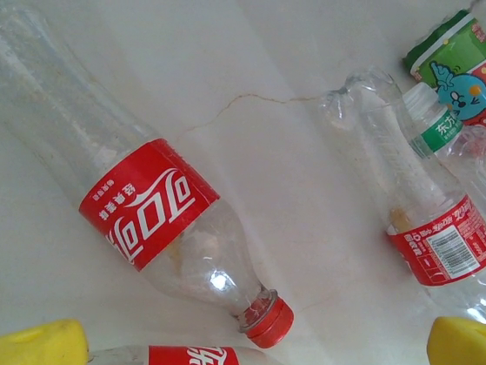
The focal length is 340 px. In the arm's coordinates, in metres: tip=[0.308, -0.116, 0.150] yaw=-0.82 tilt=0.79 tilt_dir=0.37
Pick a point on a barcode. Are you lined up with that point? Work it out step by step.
Barcode: at (448, 244)
Where the gripper would land if it went straight down: (181, 318)
Gap right in the image ≈ 0.169 m
Gap up in the image ≈ 0.046 m
Image right, in the arm's axes = (cos(yaw), sin(yaw)) = (cos(-0.82), sin(-0.82)) = (0.682, -0.731)
Image up, in the arm's axes = (-sin(yaw), cos(yaw)) = (0.731, 0.682)
Move = gap right × image right + gap up × image up = 0.169 × (0.682, -0.731) + 0.046 × (0.731, 0.682) = (0.149, -0.092) m
Goal = tip + move = (0.308, -0.116) + (0.149, -0.092) = (0.457, -0.208) m
Length of the move = √(0.149² + (-0.092)²) = 0.175 m
Lined up (within 0.02 m)? 0.175 ≥ 0.02, so no
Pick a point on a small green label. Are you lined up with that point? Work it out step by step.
Small green label: at (448, 126)
Where the gripper would land if it went straight down: (181, 318)
Gap right in the image ≈ 0.195 m
Gap up in the image ≈ 0.141 m
Image right, in the arm's axes = (cos(yaw), sin(yaw)) = (cos(-0.82), sin(-0.82)) = (0.682, -0.731)
Image up, in the arm's axes = (-sin(yaw), cos(yaw)) = (0.731, 0.682)
Move = gap right × image right + gap up × image up = 0.195 × (0.682, -0.731) + 0.141 × (0.731, 0.682) = (0.236, -0.046) m
Goal = tip + move = (0.308, -0.116) + (0.236, -0.046) = (0.544, -0.162) m
Length of the move = √(0.236² + (-0.046)²) = 0.240 m
Lined up (within 0.02 m)? 0.240 ≥ 0.02, so no
